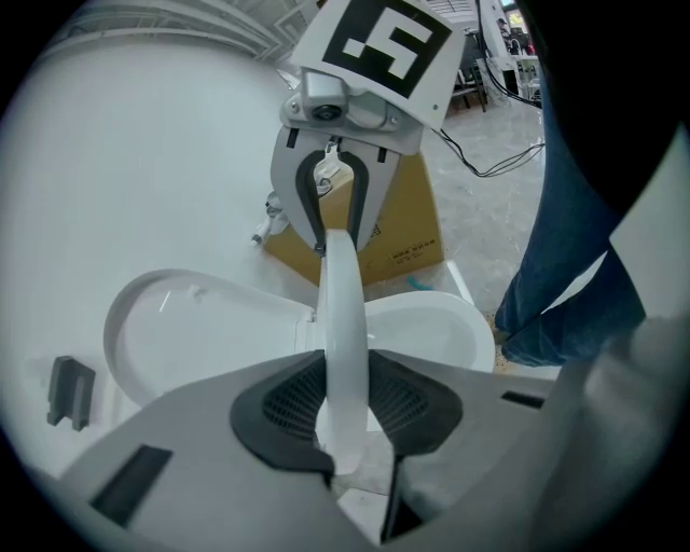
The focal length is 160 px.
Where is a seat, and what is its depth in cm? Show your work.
Location: (346, 325)
Edge pixels: (324, 352), (366, 351)
Span in pixels = √((366 - 324)² + (352 - 351)²) = 42 px
Real span ≈ 2.4 cm
Depth = focal length · real span / span in pixels = 160 · 2.4 / 42 = 9.1 cm
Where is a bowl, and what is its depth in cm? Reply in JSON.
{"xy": [431, 334], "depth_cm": 49.6}
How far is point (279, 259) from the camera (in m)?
0.848
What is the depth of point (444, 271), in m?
0.794
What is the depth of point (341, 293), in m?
0.104
